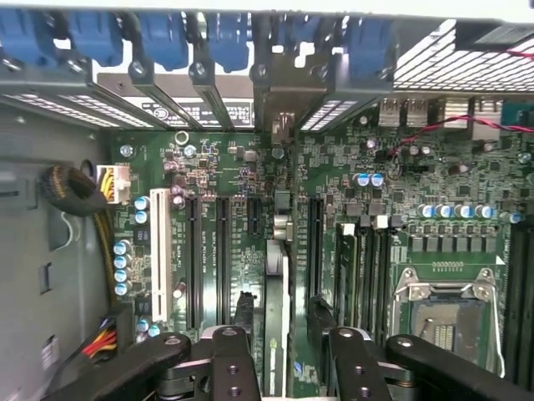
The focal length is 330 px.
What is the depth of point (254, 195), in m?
0.221
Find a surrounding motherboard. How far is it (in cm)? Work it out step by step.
Location: (397, 234)
Edge pixels: (118, 274), (510, 232)
Span in pixels = sqrt((510 - 118)**2 + (274 - 232)**2) = 394 px
Physical span ~ 27.1 cm
Depth = focal length * physical span / span in pixels = 330 * 27.1 / 394 = 22.7 cm
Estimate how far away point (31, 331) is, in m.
0.153
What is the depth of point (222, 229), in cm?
22.1
